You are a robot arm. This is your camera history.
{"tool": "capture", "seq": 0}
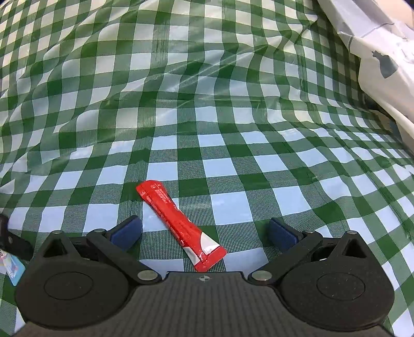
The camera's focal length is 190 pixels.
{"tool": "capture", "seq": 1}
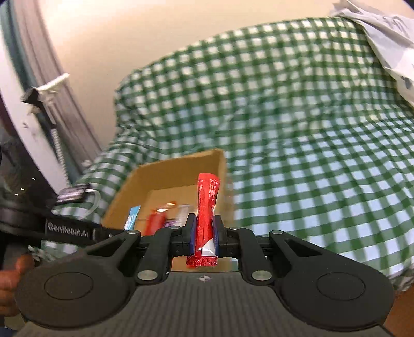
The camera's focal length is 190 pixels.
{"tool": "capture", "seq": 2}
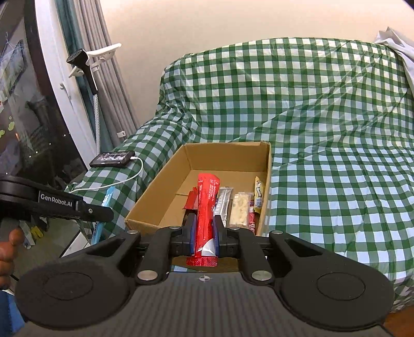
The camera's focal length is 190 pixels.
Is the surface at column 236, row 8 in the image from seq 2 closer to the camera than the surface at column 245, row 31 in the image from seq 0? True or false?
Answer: False
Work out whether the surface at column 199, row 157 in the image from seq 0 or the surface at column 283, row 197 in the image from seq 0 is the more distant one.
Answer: The surface at column 199, row 157 in the image from seq 0
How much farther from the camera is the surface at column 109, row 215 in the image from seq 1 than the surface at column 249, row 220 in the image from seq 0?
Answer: 27.8 centimeters
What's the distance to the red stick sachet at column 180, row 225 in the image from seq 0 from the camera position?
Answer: 13.8 centimeters
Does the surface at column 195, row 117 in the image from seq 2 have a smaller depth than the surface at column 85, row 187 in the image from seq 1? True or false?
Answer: False
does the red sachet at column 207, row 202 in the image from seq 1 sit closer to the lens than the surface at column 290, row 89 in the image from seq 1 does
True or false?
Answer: True
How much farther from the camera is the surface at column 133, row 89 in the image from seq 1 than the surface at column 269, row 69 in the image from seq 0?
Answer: 45.2 centimeters
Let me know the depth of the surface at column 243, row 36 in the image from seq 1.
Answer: 59.5 centimeters
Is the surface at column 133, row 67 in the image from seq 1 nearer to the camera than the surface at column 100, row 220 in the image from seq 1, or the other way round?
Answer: The surface at column 100, row 220 in the image from seq 1
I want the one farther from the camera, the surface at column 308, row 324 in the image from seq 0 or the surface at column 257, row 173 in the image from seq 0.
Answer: The surface at column 257, row 173 in the image from seq 0
